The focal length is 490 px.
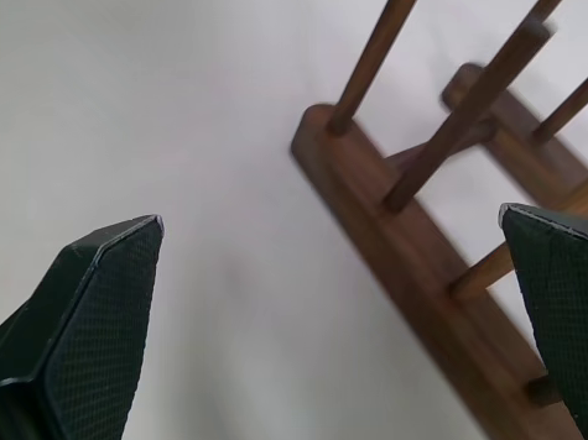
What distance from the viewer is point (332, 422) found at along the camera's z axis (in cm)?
15.6

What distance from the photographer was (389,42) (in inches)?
6.47

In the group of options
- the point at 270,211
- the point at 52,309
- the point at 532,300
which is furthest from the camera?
the point at 270,211

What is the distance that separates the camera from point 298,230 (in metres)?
0.195

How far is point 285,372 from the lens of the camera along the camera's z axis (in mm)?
160

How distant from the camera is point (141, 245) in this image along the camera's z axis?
0.300 ft

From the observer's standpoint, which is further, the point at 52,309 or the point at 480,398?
the point at 480,398

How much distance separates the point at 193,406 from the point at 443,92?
0.706ft

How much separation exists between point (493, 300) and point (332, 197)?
0.235 feet

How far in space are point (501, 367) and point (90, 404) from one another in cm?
13.5

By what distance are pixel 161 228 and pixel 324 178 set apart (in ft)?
0.333

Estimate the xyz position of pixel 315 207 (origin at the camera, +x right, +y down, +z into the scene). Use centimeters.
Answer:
(0.9, -0.6, 20.5)

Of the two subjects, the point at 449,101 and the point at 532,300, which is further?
the point at 449,101

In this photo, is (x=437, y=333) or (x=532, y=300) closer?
(x=532, y=300)

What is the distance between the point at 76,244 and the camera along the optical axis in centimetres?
7.9

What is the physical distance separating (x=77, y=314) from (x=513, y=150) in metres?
0.247

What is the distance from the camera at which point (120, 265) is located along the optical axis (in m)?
0.081

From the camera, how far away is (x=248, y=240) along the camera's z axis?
185 millimetres

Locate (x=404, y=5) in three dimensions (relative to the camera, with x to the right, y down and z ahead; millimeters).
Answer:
(35, -69, 153)

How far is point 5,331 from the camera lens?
63 mm

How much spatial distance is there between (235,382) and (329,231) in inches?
2.89

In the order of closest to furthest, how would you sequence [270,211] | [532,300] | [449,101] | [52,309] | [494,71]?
1. [52,309]
2. [532,300]
3. [494,71]
4. [270,211]
5. [449,101]

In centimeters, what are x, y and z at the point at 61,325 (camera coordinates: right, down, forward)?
(-3.0, 1.4, 6.2)
